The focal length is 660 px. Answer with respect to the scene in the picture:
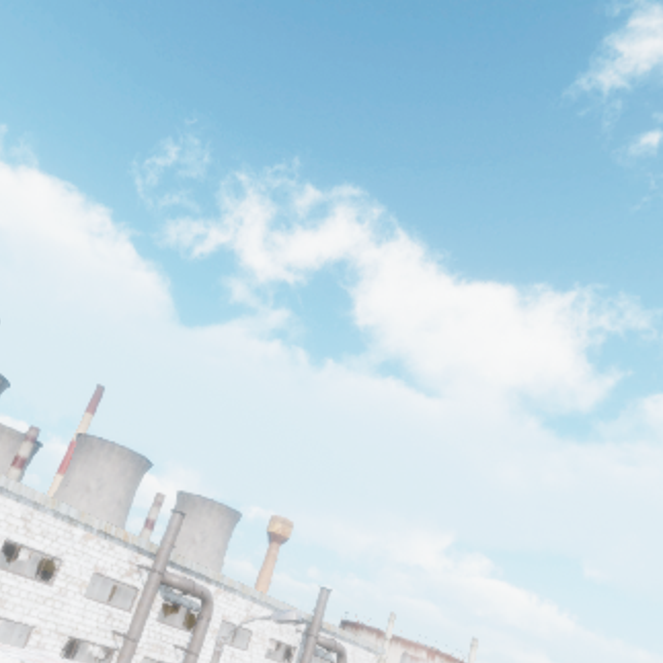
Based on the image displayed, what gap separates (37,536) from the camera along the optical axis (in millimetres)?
23210

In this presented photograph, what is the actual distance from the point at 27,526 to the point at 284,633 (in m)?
18.5

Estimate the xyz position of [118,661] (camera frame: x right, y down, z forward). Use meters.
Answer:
(-8.76, 13.46, 25.18)

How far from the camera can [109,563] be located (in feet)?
85.5

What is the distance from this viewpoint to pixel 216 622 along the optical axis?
3153 cm

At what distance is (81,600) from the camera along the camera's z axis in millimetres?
24795

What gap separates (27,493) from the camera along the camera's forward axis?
22.6m

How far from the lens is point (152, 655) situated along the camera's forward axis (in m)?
28.0

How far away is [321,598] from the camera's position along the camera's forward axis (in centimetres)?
3751

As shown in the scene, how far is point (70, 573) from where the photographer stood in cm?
2441

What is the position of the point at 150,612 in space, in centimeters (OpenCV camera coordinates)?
(-817, 1259, 2792)

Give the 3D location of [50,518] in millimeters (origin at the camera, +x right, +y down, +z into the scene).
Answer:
(-10905, 7259, 23667)

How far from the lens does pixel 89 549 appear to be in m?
25.2
